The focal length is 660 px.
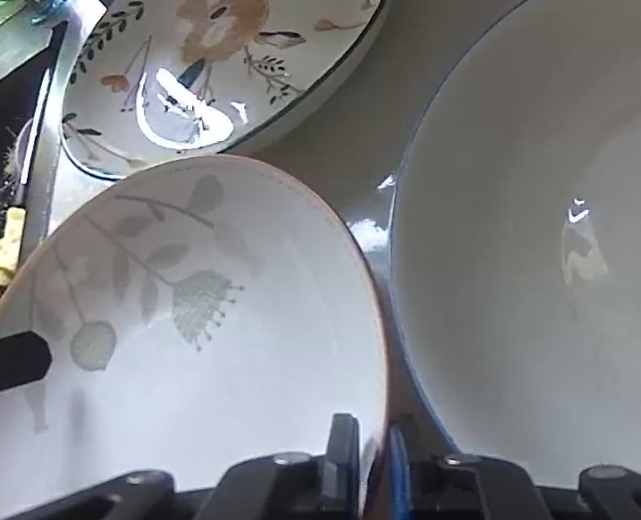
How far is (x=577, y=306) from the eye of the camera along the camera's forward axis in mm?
179

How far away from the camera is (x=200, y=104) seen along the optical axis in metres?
0.298

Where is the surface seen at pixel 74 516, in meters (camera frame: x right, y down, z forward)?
(-0.032, 0.033, 0.076)

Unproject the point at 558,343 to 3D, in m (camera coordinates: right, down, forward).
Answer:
(0.066, 0.023, 0.173)

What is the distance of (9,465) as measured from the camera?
0.196 m

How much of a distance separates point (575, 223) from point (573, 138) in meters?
0.030

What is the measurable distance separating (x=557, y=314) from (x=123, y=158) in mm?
210

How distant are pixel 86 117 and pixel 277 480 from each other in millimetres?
277

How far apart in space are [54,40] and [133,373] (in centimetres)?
32.6

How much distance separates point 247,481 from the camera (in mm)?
88

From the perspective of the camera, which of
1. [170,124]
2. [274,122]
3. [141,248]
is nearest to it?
[141,248]

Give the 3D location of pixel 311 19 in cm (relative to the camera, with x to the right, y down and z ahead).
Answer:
(-0.5, -11.3, 29.3)

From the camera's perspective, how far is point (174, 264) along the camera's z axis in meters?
0.212

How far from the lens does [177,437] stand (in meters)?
0.199

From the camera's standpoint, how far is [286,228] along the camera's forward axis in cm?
18.6

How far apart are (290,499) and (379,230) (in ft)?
0.485

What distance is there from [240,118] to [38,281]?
0.112 m

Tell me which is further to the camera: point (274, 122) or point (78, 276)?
point (274, 122)

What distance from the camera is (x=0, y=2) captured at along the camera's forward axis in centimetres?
53.2

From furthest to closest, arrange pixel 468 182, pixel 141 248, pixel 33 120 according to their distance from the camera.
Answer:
pixel 33 120, pixel 141 248, pixel 468 182

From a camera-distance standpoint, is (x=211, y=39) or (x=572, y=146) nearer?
(x=572, y=146)

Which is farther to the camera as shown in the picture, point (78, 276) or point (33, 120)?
point (33, 120)

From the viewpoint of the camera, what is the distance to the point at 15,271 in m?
0.335
